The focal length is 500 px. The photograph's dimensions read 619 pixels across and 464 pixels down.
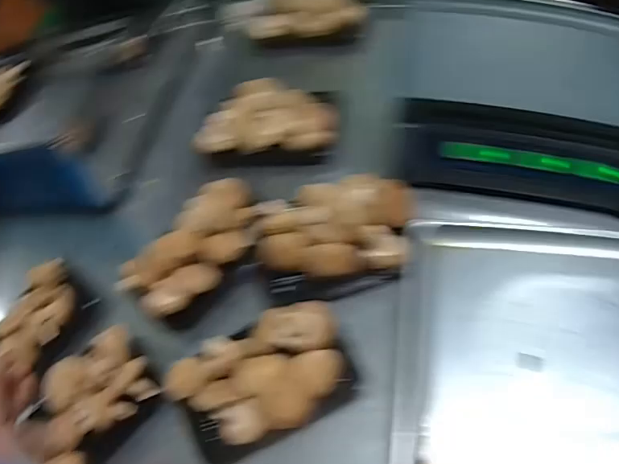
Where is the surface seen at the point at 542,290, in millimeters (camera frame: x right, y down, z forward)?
(204, 45, 400)

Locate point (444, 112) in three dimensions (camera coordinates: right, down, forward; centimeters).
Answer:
(15.0, -13.9, 54.1)

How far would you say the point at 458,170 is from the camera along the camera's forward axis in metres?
0.556

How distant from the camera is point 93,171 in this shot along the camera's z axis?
73.5cm

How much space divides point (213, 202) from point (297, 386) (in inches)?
9.94

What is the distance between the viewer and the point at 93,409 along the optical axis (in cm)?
50.0

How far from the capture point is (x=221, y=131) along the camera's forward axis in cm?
67.9

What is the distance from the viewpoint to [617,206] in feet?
1.675

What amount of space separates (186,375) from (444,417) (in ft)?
0.888

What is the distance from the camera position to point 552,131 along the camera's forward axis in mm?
521

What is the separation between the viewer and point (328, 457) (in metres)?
0.453

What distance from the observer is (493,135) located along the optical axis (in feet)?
1.741

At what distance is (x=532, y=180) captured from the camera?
537mm

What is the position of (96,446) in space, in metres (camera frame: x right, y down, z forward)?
(-0.252, 0.240, 0.501)
